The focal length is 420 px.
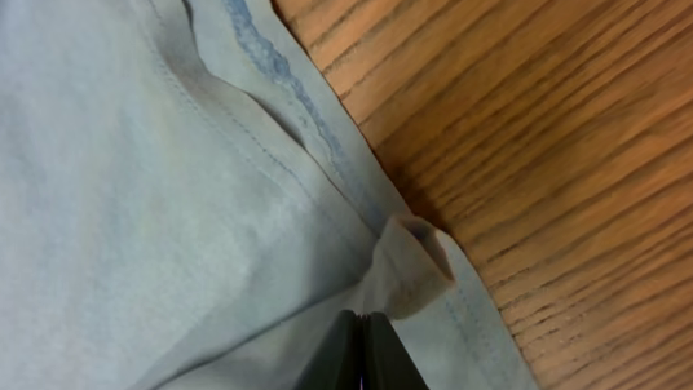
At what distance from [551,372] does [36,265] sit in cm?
20.2

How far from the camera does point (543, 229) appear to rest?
144 millimetres

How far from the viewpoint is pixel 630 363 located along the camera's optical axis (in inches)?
5.96

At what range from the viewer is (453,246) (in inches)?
5.80

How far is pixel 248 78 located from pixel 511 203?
0.328 feet

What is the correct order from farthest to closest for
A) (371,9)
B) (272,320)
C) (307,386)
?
(272,320) → (371,9) → (307,386)

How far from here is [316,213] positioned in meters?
0.149

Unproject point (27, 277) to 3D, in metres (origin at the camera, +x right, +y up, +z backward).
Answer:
(-0.126, -0.032, -0.169)

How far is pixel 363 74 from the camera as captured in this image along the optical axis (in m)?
0.139

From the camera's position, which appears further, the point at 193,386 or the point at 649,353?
the point at 193,386

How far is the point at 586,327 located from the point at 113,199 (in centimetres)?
17.8

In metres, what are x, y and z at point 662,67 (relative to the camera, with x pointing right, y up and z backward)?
(0.101, 0.041, -0.128)

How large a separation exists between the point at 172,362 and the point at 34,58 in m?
0.124

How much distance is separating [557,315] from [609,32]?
9.8 centimetres

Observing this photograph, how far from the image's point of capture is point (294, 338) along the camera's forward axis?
161mm

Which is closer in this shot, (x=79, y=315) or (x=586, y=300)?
(x=586, y=300)

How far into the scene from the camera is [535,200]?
0.466 feet

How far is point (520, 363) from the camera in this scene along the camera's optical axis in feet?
0.509

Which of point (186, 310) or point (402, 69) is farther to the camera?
point (186, 310)

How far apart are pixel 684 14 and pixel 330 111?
0.116 metres

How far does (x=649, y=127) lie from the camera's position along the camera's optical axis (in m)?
0.133

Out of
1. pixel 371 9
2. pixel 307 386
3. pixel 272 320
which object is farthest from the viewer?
pixel 272 320

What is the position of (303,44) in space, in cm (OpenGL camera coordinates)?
(-1.4, 5.0, -13.9)
